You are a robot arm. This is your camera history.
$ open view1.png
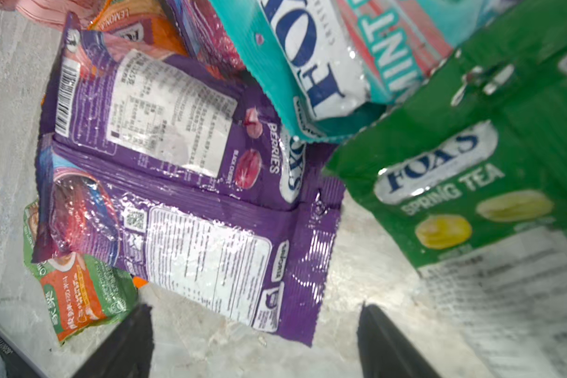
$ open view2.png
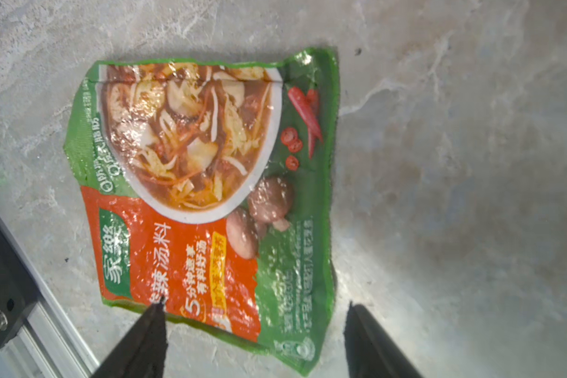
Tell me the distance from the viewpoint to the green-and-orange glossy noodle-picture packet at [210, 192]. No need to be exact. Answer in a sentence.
The green-and-orange glossy noodle-picture packet at [210, 192] appears at a camera distance of 5 in.

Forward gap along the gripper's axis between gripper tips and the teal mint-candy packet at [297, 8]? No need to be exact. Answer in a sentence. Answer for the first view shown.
Moving straight along its axis, the tool tip reaches the level of the teal mint-candy packet at [297, 8] after 3 in.

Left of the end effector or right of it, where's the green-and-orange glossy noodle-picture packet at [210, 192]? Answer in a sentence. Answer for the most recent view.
With the gripper as reference, the green-and-orange glossy noodle-picture packet at [210, 192] sits to the left.

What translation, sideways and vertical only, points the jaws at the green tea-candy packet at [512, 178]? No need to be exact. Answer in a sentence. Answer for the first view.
The alignment correction needed for the green tea-candy packet at [512, 178] in the gripper frame is 3 in right and 1 in up.

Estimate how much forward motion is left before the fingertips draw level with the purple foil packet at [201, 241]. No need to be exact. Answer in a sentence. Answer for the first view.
Only counting the approach direction, the purple foil packet at [201, 241] is forward of the fingertip plane by 2 in.

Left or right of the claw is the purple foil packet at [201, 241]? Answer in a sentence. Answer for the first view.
Aligning the TCP with the purple foil packet at [201, 241] requires a shift to the left.

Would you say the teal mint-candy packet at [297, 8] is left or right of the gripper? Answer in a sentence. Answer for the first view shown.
Relative to my fingers, the teal mint-candy packet at [297, 8] is on my right.

